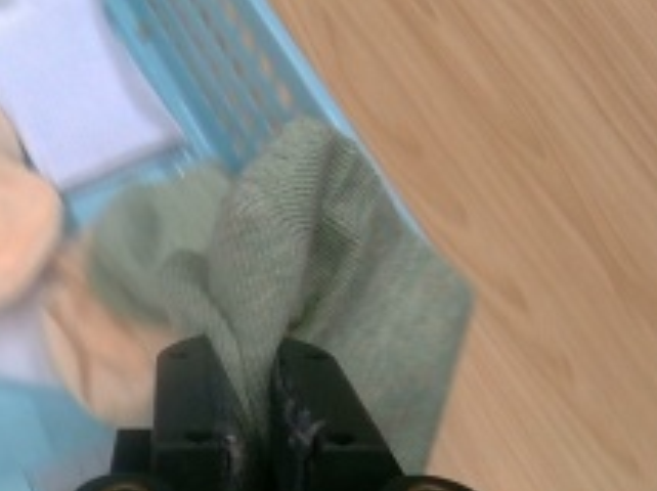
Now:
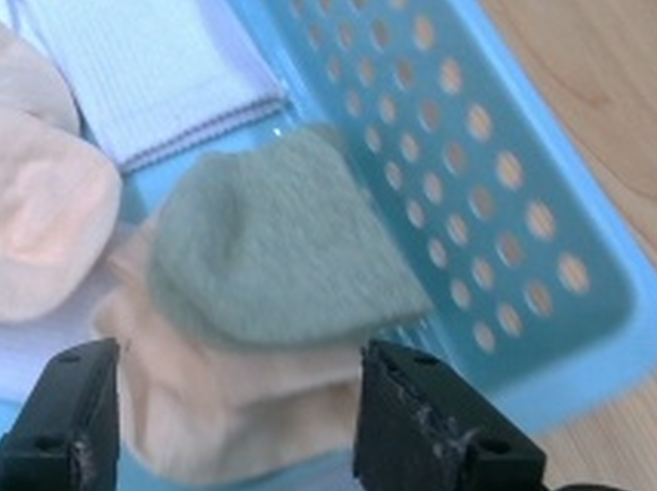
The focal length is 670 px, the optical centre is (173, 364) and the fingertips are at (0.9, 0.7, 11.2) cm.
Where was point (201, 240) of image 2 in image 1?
[130, 243]
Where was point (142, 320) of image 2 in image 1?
[83, 310]
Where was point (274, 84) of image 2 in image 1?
[176, 129]
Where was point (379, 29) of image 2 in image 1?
[254, 93]
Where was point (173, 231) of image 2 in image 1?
[108, 236]
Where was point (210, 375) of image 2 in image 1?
[138, 349]
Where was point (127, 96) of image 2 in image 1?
[60, 135]
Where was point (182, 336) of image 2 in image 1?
[115, 320]
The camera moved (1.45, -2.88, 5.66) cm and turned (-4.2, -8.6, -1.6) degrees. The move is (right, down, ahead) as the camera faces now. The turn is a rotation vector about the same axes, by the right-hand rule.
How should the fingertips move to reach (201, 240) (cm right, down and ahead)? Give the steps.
In image 1: (130, 243)
Lens distortion: small
Without the rotation = (130, 243) rotated by (4.2, 8.6, 1.6) degrees = (235, 191)
Parallax in y = 191 - 240 = -49 px
Pixels from centre = 191 - 364 = -173 px
Depth = (focal length × move down - pixels from centre × move ahead) / parallax = (670 × (-2.88) - (-173) × 5.66) / (-49) = (-1929.6 - (-979.18)) / (-49) = -950.42 / (-49) = 19.4 cm
Right of the camera = (x - centre x) × depth / focal length = (201 - 173) × 19.4 / 670 = 0.8 cm
Down from the camera = (y - centre y) × depth / focal length = (240 - 364) × 19.4 / 670 = -3.6 cm
Offset = (right, down, depth) - fingertips = (0.8, -3.6, 19.4) - (0.9, 0.7, 11.2) = (-0.1, -4.3, 8.2) cm
Between the fingers? no
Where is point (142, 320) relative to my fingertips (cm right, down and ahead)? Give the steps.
In image 1: (83, 310)
Lens distortion: small
Without the rotation = (83, 310) rotated by (4.2, 8.6, 1.6) degrees = (186, 260)
Parallax in y = 260 - 320 = -60 px
Pixels from centre = 260 - 364 = -104 px
Depth = (focal length × move down - pixels from centre × move ahead) / parallax = (670 × (-2.88) - (-104) × 5.66) / (-60) = (-1929.6 - (-588.64)) / (-60) = -1340.96 / (-60) = 22.3 cm
Right of the camera = (x - centre x) × depth / focal length = (142 - 173) × 22.3 / 670 = -1.0 cm
Down from the camera = (y - centre y) × depth / focal length = (320 - 364) × 22.3 / 670 = -1.5 cm
Offset = (right, down, depth) - fingertips = (-1.0, -1.5, 22.3) - (0.9, 0.7, 11.2) = (-1.9, -2.2, 11.1) cm
Between the fingers? no
